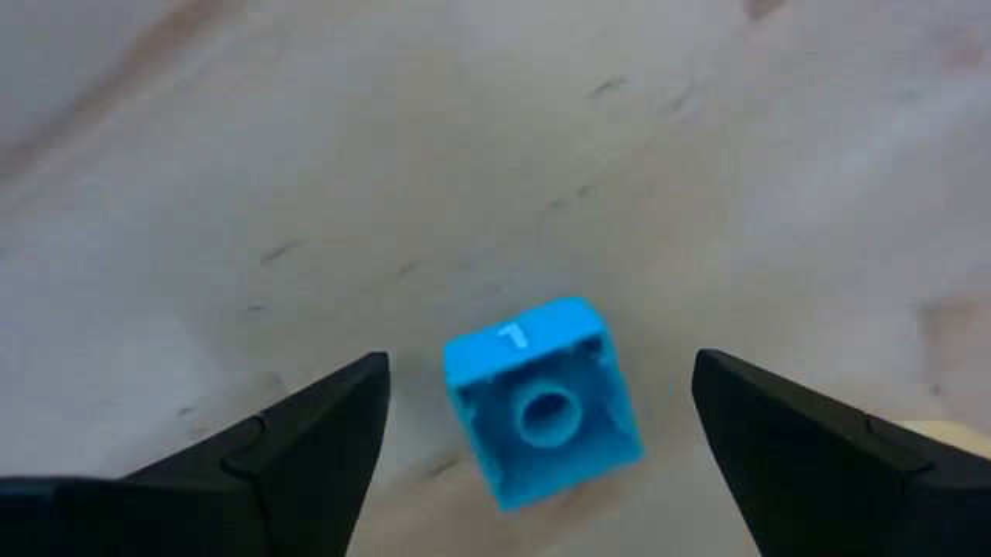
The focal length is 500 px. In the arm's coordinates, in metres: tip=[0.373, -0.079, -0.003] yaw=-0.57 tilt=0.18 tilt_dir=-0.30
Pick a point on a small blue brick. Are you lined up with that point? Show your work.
Small blue brick: at (542, 406)
Where the gripper would land: (546, 370)
Error right in the picture: about -0.003 m
Error up in the picture: about -0.004 m
Picture right, in the arm's axes = (cos(yaw), sin(yaw)) = (cos(-0.57), sin(-0.57)) = (0.842, -0.540)
Picture up, in the arm's axes = (-sin(yaw), cos(yaw)) = (0.540, 0.842)
Move = error right * picture right + error up * picture up = -0.003 * (0.842, -0.540) + (-0.004) * (0.540, 0.842) = (-0.005, -0.002) m
Goal = tip + move = (0.373, -0.079) + (-0.005, -0.002) = (0.368, -0.081) m
Distance to move = sqrt((-0.005)^2 + (-0.002)^2) = 0.005 m
Lined up (within 0.02 m)? 0.005 < 0.02, so yes
